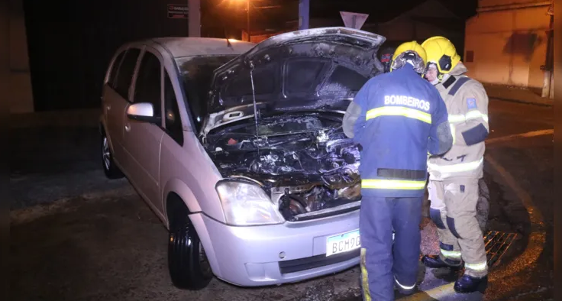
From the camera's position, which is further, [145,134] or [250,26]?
[250,26]

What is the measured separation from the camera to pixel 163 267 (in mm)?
3738

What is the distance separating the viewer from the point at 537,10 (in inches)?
670

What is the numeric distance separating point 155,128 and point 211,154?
880 millimetres

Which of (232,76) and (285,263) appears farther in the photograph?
(232,76)

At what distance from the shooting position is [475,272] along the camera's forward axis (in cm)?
334

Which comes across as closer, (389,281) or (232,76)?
(389,281)

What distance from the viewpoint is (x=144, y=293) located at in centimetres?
333

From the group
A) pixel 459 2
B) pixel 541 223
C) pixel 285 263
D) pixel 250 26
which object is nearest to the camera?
pixel 285 263

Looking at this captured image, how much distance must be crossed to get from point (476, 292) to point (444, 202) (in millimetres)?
715

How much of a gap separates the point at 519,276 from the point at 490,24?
1870cm

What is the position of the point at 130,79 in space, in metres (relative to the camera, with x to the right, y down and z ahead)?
(-1.56, -0.74, 4.59)

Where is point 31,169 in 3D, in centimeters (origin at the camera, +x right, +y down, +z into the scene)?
(-365, 27, 648)

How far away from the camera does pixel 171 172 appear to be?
11.0 ft

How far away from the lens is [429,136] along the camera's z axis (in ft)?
10.3

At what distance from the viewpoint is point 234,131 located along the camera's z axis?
3.82 metres

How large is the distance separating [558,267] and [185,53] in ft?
10.9

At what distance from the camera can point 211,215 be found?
113 inches

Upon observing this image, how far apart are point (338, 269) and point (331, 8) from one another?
56.5 ft

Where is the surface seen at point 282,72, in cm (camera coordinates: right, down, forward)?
(2, -68, 386)

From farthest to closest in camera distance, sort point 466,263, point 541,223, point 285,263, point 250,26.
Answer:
point 250,26 > point 541,223 > point 466,263 > point 285,263

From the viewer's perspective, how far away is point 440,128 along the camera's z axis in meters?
3.08

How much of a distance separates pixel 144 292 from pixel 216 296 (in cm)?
54
